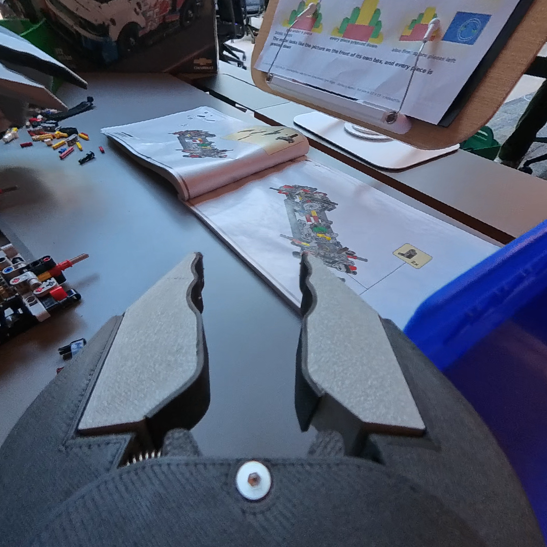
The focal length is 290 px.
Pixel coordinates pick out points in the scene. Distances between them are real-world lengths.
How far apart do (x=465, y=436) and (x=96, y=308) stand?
9.20 inches

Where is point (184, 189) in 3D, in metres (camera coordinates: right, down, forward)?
(-0.096, -0.088, 0.302)

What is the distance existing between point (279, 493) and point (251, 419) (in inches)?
5.13

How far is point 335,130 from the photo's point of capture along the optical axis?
0.481 meters

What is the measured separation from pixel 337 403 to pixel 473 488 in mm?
27

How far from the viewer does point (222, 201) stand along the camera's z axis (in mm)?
317

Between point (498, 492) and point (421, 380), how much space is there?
0.025 m

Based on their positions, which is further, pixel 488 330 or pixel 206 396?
pixel 488 330

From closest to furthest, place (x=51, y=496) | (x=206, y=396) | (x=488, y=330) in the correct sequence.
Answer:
(x=51, y=496), (x=206, y=396), (x=488, y=330)

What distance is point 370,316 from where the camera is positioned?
0.315 feet

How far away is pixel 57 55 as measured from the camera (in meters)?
0.658

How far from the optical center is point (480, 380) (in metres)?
0.194

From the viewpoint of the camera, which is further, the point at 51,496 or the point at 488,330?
the point at 488,330

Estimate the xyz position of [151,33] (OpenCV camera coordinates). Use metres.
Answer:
(-0.281, -0.541, 0.655)

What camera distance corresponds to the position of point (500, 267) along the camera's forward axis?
0.420 ft

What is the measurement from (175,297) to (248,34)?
5819mm

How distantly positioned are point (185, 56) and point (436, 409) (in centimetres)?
86.2

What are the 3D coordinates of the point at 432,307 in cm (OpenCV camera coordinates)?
(5.5, 1.2, 10.5)

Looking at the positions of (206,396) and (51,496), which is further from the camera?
(206,396)

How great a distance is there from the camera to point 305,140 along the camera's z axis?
0.394 m

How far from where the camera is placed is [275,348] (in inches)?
7.89

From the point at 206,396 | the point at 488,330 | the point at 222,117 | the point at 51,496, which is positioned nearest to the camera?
the point at 51,496

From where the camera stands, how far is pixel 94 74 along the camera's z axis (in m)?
0.679
